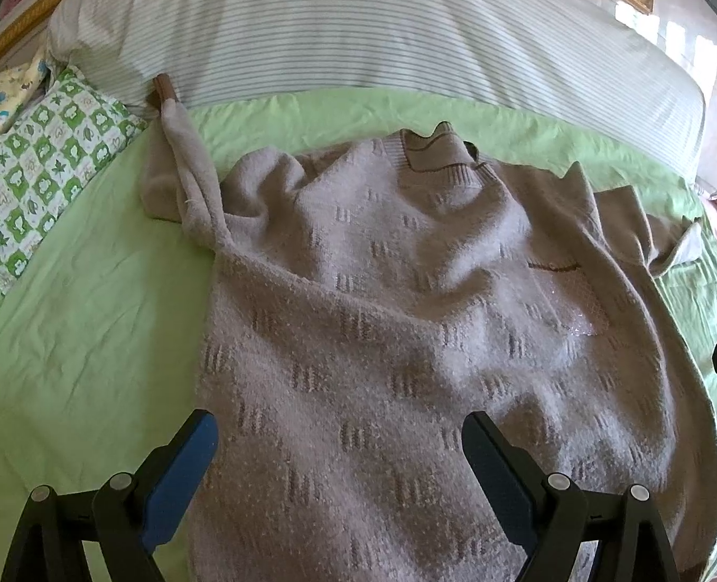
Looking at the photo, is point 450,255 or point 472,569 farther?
point 450,255

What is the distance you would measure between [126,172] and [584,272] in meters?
0.60

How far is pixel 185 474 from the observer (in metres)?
0.07

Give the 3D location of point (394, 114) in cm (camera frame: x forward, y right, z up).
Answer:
(44.7, 5.7, 26.8)

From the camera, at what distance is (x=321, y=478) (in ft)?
0.55

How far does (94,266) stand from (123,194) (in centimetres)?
12.2

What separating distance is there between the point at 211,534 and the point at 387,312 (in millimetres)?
184

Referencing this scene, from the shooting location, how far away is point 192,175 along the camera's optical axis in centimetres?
28.4

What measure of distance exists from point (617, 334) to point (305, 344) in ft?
0.96

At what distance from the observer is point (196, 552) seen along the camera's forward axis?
132 millimetres

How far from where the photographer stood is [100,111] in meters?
0.34

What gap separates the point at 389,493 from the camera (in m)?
0.17

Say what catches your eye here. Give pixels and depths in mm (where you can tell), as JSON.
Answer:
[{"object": "green bedsheet", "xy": [55, 338]}, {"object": "green checked pillow", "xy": [29, 179]}, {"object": "beige knitted sweater", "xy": [399, 338], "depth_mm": 216}]

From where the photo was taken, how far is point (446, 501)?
16.3 centimetres

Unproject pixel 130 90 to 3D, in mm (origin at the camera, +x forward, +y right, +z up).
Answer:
(369, -367, 349)

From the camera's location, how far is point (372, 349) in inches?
8.36

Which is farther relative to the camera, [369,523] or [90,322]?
[90,322]

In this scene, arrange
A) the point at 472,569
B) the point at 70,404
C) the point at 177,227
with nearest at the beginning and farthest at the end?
the point at 472,569 → the point at 70,404 → the point at 177,227
